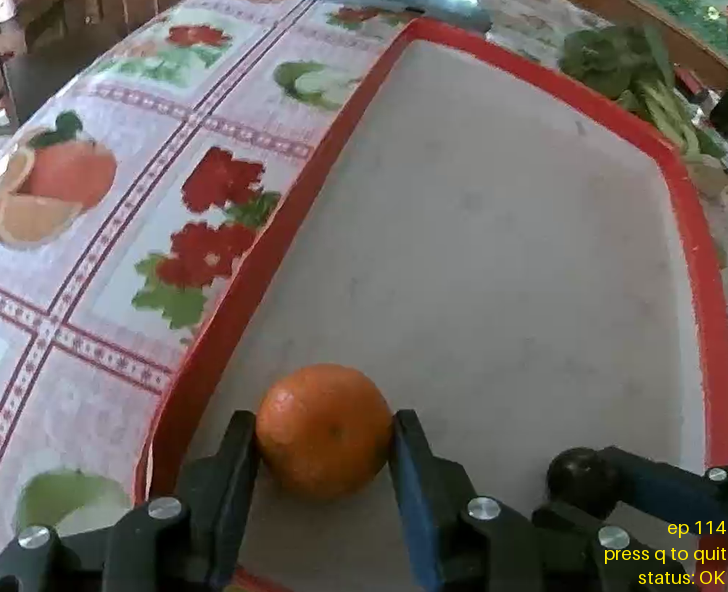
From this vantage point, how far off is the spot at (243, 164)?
Around 188 millimeters.
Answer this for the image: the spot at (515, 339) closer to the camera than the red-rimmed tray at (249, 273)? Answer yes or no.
No
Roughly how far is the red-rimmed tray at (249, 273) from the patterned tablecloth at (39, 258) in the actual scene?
It comes to 89 millimeters.
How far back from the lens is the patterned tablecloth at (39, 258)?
About 137 millimeters from the camera.
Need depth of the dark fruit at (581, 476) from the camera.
It's 121 millimeters away.
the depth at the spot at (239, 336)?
136 millimeters, roughly.
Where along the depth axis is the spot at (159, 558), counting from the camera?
61 millimeters from the camera.
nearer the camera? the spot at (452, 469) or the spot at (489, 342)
The spot at (452, 469) is nearer the lens.
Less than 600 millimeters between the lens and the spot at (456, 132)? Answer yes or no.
Yes
